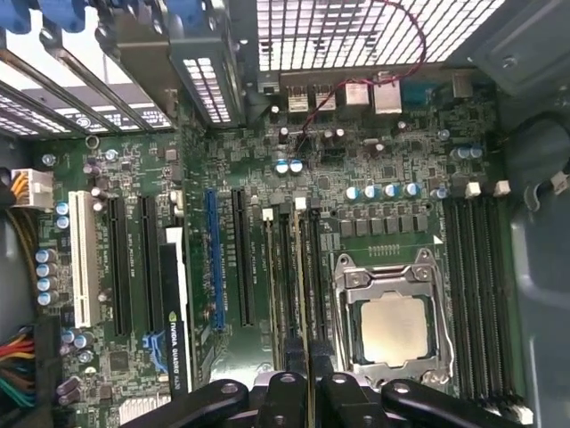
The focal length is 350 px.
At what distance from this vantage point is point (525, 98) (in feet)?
0.710

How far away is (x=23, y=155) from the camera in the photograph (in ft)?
0.746

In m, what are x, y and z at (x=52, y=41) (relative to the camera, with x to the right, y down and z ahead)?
(-0.086, -0.066, 0.131)

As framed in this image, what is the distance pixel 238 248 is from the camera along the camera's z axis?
235mm

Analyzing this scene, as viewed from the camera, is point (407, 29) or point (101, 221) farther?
point (101, 221)

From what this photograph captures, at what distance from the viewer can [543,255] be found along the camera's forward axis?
223mm

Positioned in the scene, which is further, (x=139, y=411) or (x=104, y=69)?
(x=139, y=411)

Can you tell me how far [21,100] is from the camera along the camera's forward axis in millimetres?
173

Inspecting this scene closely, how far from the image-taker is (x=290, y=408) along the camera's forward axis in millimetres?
97

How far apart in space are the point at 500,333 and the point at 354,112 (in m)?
0.179

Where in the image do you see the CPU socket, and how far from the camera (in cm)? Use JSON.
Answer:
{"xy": [391, 326], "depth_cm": 23.2}

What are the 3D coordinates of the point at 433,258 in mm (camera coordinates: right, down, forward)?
(102, 27, 240)

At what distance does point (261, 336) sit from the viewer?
0.235 meters

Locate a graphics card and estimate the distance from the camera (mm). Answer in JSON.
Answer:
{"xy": [175, 303], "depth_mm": 166}

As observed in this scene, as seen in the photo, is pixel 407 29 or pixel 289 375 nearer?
pixel 289 375

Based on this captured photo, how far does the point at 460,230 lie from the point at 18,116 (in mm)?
280

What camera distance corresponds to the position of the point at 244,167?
240 millimetres

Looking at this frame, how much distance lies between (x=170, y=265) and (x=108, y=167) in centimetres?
11.0

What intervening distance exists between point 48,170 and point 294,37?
0.603 ft
